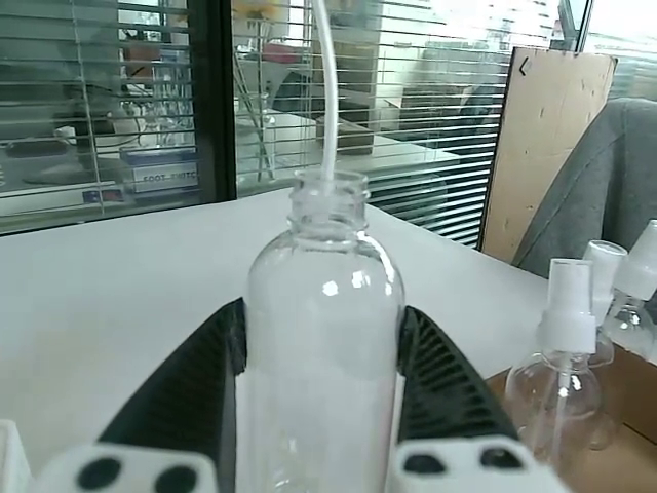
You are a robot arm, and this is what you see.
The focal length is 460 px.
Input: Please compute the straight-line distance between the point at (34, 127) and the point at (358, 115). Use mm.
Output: ~619 mm.
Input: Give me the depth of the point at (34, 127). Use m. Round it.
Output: ~0.65 m.
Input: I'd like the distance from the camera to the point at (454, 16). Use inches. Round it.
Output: ~43 in.
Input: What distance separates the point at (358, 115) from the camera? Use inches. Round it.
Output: ~41 in.
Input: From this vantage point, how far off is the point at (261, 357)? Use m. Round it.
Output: ~0.13 m.
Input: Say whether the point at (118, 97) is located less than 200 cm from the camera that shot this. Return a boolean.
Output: True
